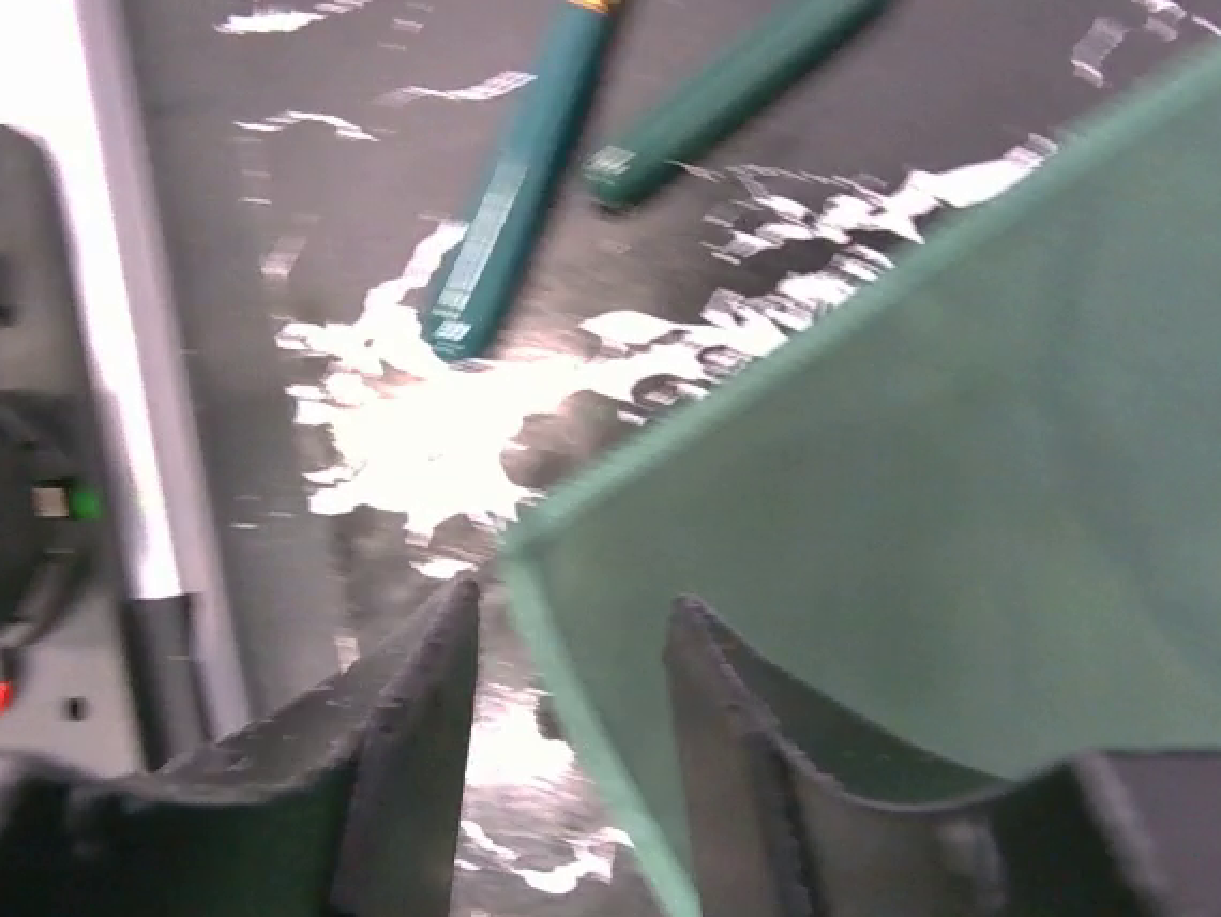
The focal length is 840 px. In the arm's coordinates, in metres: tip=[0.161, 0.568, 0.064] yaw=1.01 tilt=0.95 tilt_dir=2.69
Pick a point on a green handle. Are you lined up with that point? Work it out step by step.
Green handle: pixel (810, 26)
Spot straight below the gripper: (597, 599)
Gap right in the image ≈ 0.051 m
Gap up in the image ≈ 0.126 m
Image right, in the arm's axes = (cos(yaw), sin(yaw)) = (cos(1.01), sin(1.01)) = (0.532, 0.847)
Image up, in the arm's axes = (-sin(yaw), cos(yaw)) = (-0.847, 0.532)
Move = gap right × image right + gap up × image up = 0.051 × (0.532, 0.847) + 0.126 × (-0.847, 0.532) = (-0.080, 0.110) m
Goal = tip + move = (0.161, 0.568) + (-0.080, 0.110) = (0.081, 0.678) m
Length of the move = √((-0.080)² + 0.110²) = 0.136 m
Lined up (within 0.02 m)? 0.136 ≥ 0.02, so no
